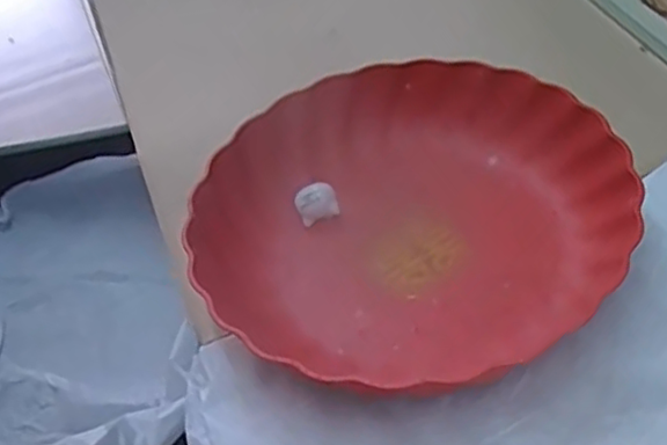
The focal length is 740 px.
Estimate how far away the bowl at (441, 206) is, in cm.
43.3
